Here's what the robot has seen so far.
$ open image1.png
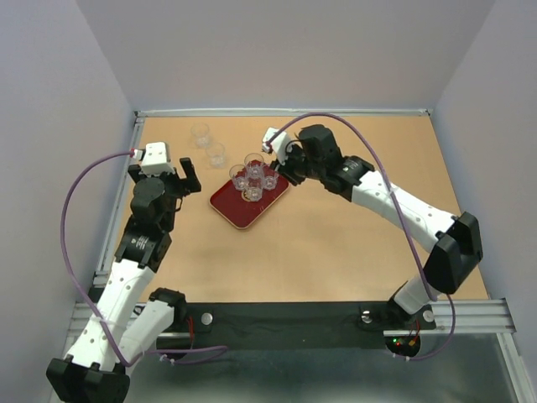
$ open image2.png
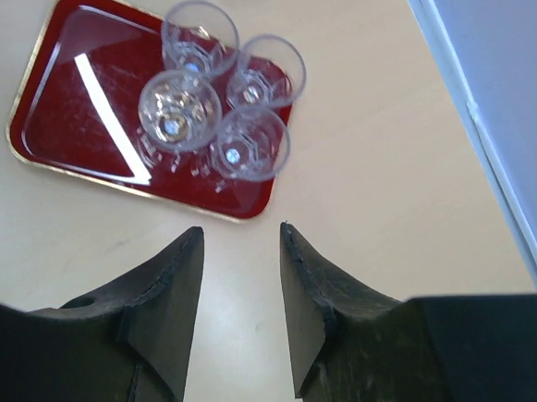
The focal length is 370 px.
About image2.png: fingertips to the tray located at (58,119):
24.6 centimetres
